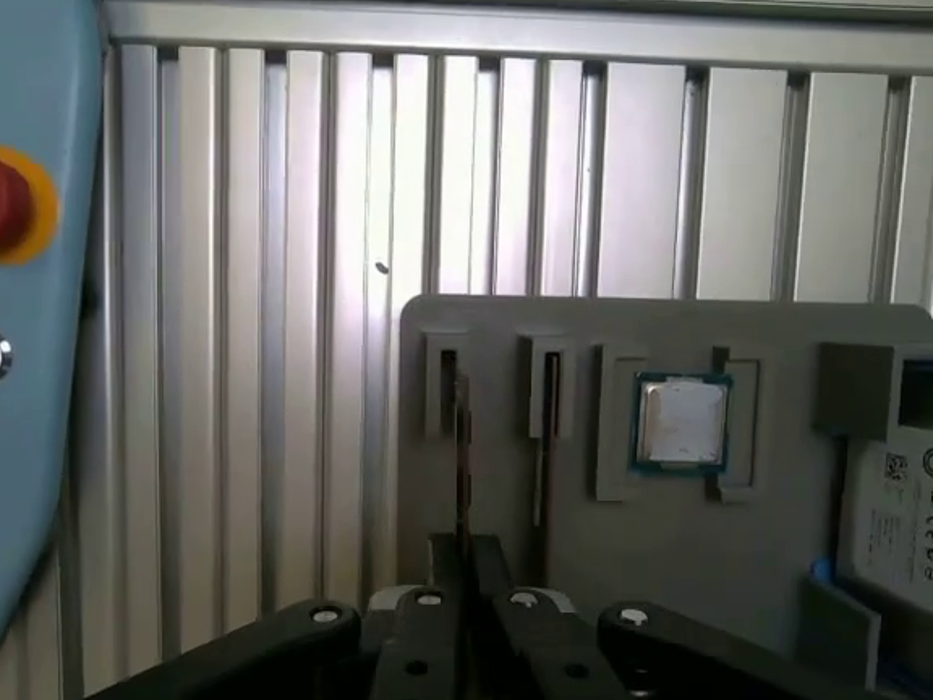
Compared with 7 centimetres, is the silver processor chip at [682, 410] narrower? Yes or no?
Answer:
Yes
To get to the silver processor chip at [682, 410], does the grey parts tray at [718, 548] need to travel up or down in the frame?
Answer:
Up
